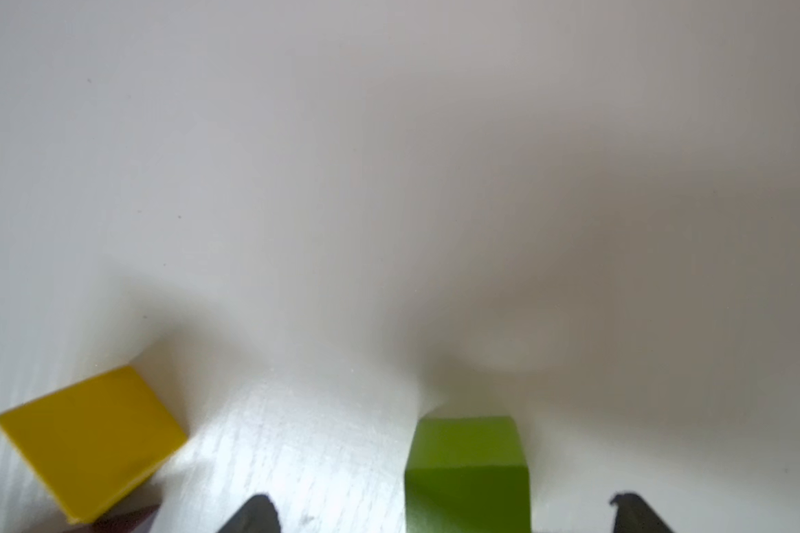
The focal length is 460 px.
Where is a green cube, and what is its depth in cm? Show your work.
Pixel: (466, 471)
Opposite edges: (406, 510), (529, 505)
Size in pixels = sqrt((529 - 406)**2 + (510 - 505)**2) = 123 px
Physical size ~ 3.0 cm
Depth = focal length * physical size / size in pixels = 460 * 3.0 / 123 = 11.2 cm
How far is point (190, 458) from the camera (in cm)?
14.3
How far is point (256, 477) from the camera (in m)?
0.143
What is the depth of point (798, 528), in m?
0.140
